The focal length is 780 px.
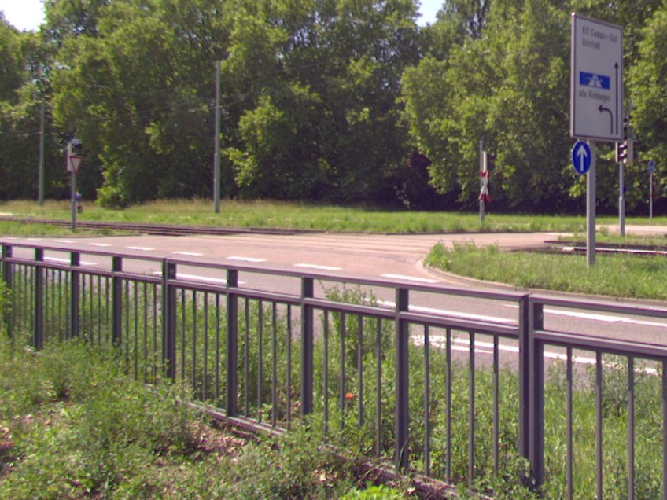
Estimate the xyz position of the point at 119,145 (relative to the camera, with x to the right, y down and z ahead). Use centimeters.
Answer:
(-1776, -880, 7062)

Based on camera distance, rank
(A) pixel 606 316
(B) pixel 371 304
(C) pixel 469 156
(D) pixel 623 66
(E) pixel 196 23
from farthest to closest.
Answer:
(E) pixel 196 23
(C) pixel 469 156
(D) pixel 623 66
(B) pixel 371 304
(A) pixel 606 316

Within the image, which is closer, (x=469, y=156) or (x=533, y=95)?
(x=533, y=95)

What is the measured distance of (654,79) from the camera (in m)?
39.7

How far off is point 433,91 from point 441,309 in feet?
144

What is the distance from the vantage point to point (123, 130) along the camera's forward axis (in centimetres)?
7326

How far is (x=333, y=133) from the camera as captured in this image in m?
64.7

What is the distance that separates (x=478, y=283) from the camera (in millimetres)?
14091

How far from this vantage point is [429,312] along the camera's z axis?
10659 mm

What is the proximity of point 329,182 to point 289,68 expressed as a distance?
32.5ft

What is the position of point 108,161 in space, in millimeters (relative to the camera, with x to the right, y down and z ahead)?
(-19376, -7753, 73457)

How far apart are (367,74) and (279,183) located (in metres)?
11.2

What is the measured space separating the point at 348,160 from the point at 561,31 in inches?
911

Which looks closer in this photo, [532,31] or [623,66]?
[623,66]

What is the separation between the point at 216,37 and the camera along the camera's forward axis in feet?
238

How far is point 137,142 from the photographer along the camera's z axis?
71.8 metres

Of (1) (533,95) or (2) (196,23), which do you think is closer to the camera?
(1) (533,95)

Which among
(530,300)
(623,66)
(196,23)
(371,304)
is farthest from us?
(196,23)

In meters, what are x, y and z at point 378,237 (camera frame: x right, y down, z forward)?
(1.75, -0.46, 29.74)

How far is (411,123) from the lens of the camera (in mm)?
62833

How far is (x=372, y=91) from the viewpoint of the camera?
63.3 meters

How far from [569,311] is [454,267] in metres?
4.60

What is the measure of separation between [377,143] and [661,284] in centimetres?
5280
